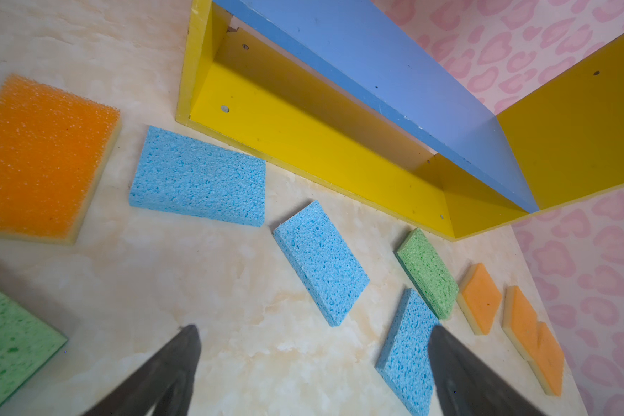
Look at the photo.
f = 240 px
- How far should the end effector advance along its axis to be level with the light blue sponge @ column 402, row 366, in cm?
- Approx. 10.6 cm.
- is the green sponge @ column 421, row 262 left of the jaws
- No.
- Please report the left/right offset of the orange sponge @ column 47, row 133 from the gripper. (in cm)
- 20.0 cm left.
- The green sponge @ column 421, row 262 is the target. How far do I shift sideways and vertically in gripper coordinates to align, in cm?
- 17.2 cm right and 15.3 cm down.
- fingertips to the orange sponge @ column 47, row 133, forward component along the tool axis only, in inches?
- Approx. 5.0 in.
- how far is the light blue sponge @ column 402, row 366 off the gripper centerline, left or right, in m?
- 0.109 m right.
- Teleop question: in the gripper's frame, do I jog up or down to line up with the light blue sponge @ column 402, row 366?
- Down.
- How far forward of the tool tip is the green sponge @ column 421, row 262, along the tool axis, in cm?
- Approx. 22.5 cm.
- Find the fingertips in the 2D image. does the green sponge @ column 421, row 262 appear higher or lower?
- Higher.
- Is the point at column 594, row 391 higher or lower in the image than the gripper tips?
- Lower.
